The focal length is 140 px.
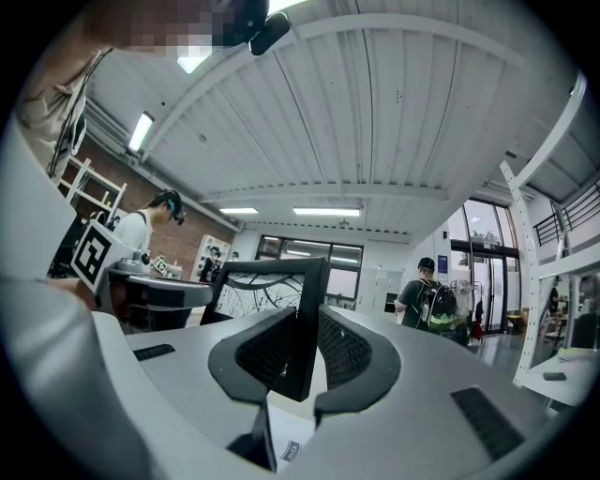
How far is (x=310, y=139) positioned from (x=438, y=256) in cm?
395.6

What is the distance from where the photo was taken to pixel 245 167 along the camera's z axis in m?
2.251

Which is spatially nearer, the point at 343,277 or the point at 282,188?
the point at 282,188

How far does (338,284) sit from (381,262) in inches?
50.47

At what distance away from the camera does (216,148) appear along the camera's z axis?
6.122ft

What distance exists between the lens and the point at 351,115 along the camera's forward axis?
1.138 meters

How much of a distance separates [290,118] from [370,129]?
2.948 feet

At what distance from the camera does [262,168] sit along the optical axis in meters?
2.210

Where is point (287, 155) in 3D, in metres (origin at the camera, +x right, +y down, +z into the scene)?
(-0.285, -1.214, 1.865)

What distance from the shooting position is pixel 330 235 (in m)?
4.051

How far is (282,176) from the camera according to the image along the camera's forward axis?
234.6 centimetres

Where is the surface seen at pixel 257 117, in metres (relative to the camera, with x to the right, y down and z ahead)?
(-0.591, -1.444, 1.329)

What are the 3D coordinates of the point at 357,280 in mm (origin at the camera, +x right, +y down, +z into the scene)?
(1366, 1129, 3635)

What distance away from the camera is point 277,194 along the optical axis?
2553 millimetres

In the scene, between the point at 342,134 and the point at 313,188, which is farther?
the point at 313,188

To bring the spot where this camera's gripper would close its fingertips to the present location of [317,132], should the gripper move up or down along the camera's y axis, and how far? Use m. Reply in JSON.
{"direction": "up", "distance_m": 1.303}

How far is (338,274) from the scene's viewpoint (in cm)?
386.7

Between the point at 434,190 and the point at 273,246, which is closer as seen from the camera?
the point at 434,190

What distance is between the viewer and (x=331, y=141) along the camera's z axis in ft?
4.923

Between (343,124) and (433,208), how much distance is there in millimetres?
2149

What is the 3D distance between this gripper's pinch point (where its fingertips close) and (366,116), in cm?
173.7

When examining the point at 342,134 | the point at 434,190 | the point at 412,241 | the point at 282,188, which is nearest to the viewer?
the point at 342,134

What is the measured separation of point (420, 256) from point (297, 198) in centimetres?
336.4

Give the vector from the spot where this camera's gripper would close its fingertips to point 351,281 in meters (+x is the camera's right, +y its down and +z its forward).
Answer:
(1.205, 1.110, 3.579)

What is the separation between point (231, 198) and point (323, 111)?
275.8 cm

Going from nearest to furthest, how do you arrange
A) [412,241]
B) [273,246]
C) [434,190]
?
[434,190] → [412,241] → [273,246]

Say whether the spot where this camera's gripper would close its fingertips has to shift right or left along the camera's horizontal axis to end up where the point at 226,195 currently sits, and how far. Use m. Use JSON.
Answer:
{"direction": "left", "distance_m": 1.986}
